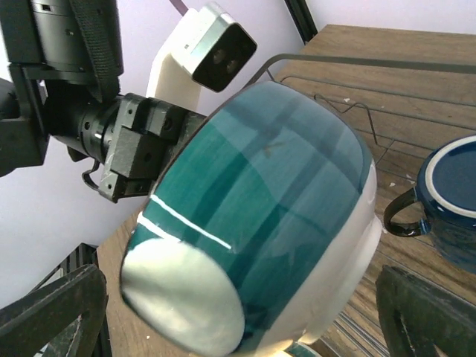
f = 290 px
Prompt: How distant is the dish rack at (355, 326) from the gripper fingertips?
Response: 24.8 centimetres

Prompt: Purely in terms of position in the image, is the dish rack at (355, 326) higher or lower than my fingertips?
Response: lower

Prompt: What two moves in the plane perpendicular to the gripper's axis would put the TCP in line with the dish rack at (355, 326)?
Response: right by 11.4 centimetres / down by 18.1 centimetres

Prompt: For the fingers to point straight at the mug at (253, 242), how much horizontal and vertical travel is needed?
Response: right by 0.3 centimetres / up by 2.4 centimetres

